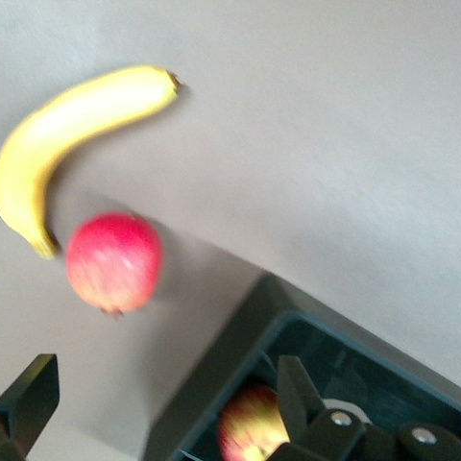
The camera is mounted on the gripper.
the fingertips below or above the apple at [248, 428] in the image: Above
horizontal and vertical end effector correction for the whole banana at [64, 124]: 8.4 cm left / 13.4 cm up
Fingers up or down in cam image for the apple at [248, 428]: Down
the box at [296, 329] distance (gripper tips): 22.6 cm
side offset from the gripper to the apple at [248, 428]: 6.0 cm right
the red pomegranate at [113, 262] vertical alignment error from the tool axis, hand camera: 3.2 cm up
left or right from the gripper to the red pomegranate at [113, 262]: Left
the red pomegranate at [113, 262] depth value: 27.0 cm
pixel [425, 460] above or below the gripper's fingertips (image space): Below
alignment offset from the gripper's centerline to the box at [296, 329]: 11.1 cm right / 4.7 cm down
